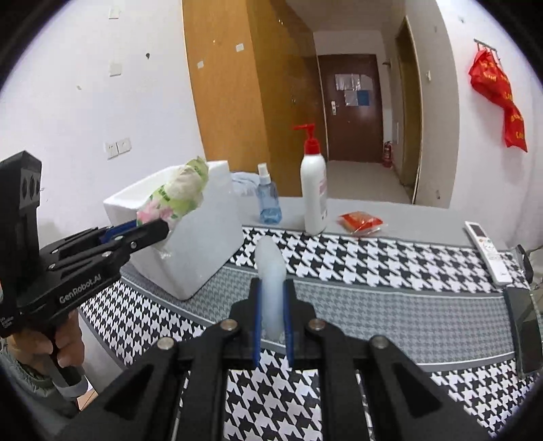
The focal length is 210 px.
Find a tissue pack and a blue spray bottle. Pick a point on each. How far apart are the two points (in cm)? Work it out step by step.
Tissue pack: at (176, 197), depth ≈ 16.9 cm
Blue spray bottle: at (268, 200), depth ≈ 42.3 cm
Offset in the image plane ≈ 8.4 cm
Depth offset = 42.3 − 16.9 = 25.4 cm
Distance = √(offset in the image plane² + depth offset²) = √(8.4² + 25.4²) = 26.8 cm
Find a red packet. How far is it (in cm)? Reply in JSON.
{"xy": [361, 222], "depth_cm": 35.5}
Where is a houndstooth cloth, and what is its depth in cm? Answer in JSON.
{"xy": [373, 271], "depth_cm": 28.1}
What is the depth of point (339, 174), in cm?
291.1
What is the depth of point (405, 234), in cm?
33.9
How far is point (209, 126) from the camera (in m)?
1.450
